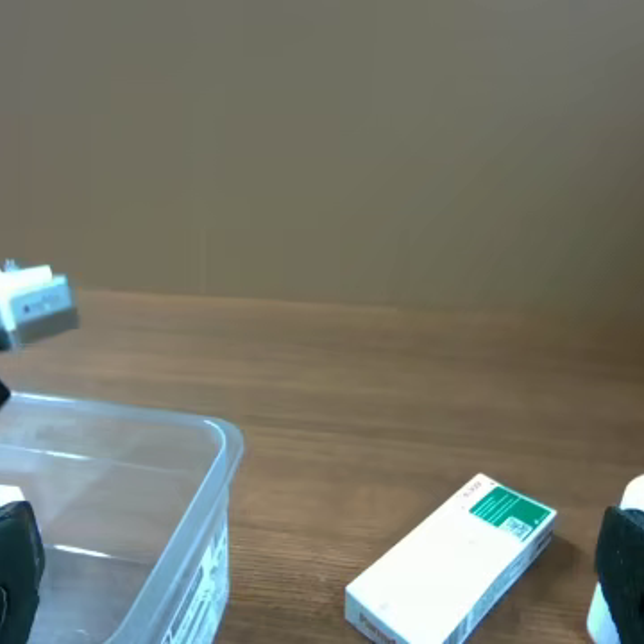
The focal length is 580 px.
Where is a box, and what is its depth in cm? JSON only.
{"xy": [421, 598], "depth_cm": 27.2}
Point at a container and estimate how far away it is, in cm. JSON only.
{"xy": [118, 467], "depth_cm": 30.7}
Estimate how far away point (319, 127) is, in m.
0.565
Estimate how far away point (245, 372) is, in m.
0.507
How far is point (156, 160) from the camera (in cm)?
59.7
